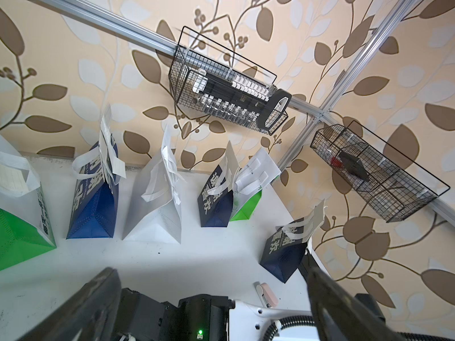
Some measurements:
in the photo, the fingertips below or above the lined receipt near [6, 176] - Below.
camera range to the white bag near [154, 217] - 501 millimeters.
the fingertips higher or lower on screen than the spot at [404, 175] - Lower.
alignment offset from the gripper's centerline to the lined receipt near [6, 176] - Left 369 millimeters, then down 75 millimeters.
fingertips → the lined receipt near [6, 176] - 445 millimeters.
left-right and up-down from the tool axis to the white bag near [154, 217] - Left 154 millimeters, then down 242 millimeters.
